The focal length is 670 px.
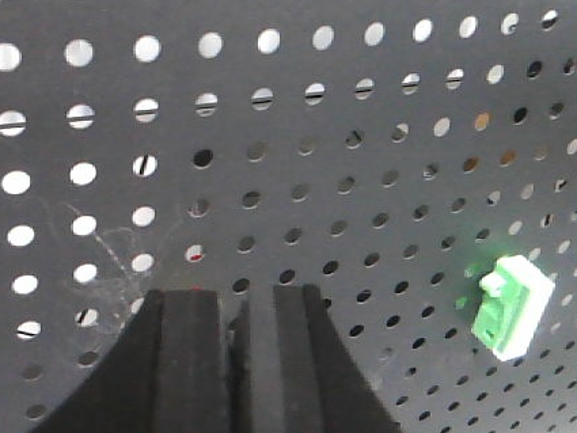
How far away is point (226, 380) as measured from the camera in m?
0.085

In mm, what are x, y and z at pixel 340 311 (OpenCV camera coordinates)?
(18, 33, 242)

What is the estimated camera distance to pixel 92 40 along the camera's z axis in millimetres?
153

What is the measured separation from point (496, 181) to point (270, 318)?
0.167m

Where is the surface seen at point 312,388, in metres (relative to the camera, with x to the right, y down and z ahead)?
(0.003, 0.021, 0.085)

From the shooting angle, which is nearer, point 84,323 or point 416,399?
point 84,323

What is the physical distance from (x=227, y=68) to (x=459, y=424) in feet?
0.731

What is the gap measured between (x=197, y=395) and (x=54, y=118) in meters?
0.100

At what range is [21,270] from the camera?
0.175 m

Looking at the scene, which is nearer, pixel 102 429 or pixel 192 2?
pixel 102 429

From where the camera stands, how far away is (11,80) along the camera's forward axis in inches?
5.85

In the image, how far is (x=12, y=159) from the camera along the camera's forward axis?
0.158 meters

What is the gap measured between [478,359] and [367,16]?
17.6 centimetres

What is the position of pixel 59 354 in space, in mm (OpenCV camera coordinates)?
(-67, 40, 195)

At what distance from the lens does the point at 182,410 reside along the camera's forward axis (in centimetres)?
7.8

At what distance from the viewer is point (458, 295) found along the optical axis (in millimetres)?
269

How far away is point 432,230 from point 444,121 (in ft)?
0.141

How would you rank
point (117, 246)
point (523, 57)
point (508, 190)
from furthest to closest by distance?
point (508, 190) > point (523, 57) > point (117, 246)

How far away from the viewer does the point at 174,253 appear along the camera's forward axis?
0.641 feet

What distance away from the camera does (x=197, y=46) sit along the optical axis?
16.6 centimetres

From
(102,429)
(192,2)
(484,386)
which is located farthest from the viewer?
(484,386)

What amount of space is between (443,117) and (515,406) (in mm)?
184

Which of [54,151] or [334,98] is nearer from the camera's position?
[54,151]
